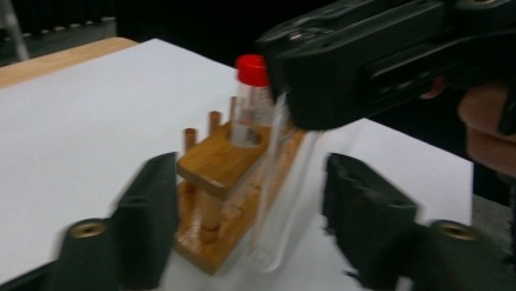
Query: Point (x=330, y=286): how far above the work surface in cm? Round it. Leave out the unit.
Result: 0
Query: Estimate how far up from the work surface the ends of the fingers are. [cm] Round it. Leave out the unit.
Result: 11
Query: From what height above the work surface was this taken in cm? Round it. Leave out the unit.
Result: 19
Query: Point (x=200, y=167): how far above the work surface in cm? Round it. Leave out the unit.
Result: 9
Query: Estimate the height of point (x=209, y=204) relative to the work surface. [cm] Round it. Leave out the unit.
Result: 5
